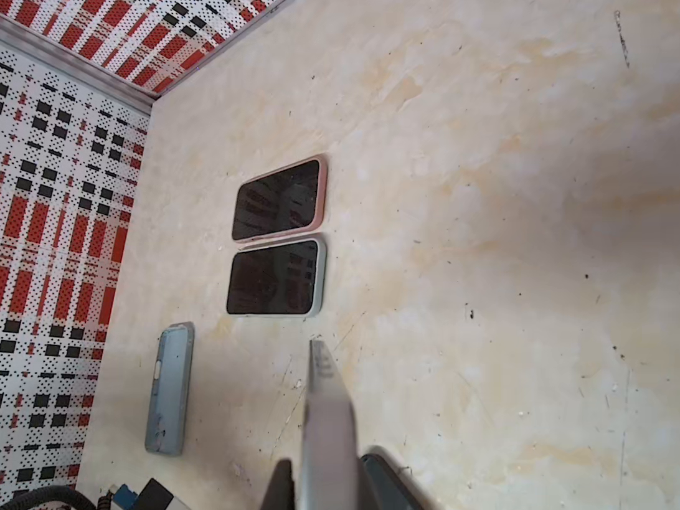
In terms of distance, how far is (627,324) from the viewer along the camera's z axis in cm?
25.0

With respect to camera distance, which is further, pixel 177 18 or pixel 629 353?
pixel 177 18

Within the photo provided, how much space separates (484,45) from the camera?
351 millimetres

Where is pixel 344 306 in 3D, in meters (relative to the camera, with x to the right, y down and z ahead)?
(0.003, 0.044, 0.386)

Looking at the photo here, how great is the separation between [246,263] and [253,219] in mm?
51

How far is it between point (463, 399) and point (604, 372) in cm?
8.6

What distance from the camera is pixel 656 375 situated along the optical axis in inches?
9.36

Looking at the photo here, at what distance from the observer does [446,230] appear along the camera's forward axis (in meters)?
0.337

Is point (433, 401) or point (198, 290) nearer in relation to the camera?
point (433, 401)

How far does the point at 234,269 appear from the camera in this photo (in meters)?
0.491

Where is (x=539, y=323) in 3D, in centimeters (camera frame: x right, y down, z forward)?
(12.6, 4.1, 27.9)

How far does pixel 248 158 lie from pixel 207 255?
13.5cm

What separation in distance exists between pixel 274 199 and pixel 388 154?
0.482 ft

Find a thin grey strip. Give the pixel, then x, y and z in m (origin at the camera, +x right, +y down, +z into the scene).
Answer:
[330, 466], at (-0.002, 0.030, 0.063)

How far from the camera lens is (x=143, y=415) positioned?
0.574 m

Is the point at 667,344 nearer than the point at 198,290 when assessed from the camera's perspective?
Yes

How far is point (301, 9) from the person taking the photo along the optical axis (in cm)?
54.1

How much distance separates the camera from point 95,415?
67.4 cm
